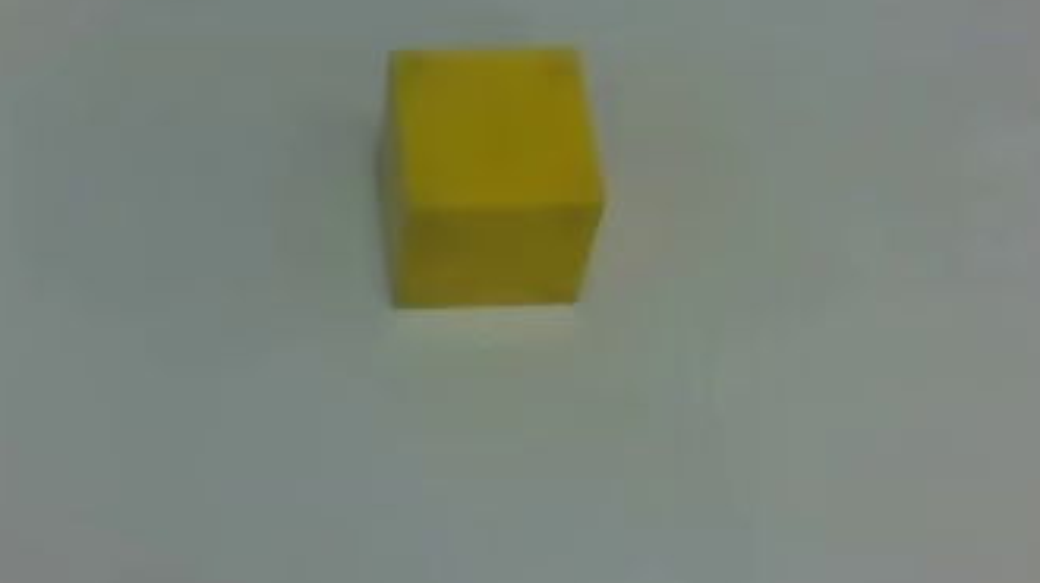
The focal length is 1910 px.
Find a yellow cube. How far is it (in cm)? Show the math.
Pixel: (490, 146)
Endpoints: (488, 52), (496, 304)
Span in pixels = √((496 - 488)² + (304 - 52)²) = 252 px
True span ≈ 5.2 cm
Distance from the camera = focal length × true span / span in pixels = 1910 × 5.2 / 252 = 39.4 cm
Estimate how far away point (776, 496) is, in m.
0.38
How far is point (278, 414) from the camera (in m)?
0.39
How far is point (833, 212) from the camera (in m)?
0.42
